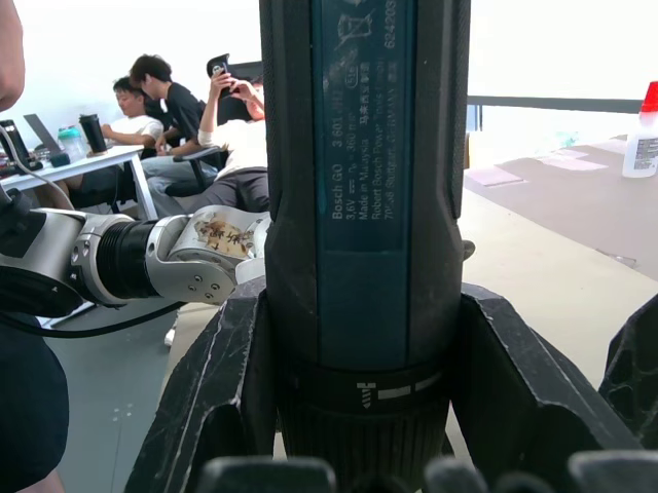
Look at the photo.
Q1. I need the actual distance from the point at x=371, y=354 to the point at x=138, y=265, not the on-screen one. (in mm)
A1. approx 248 millimeters

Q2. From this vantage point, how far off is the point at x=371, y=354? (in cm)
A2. About 6.8 centimeters from the camera.

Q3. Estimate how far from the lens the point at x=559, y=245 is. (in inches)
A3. Somewhere near 15.7 inches.

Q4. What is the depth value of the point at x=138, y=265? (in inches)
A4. 10.8 inches, roughly.

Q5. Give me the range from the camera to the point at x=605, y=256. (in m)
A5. Roughly 0.370 meters from the viewpoint.

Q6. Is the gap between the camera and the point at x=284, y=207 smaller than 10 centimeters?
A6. Yes

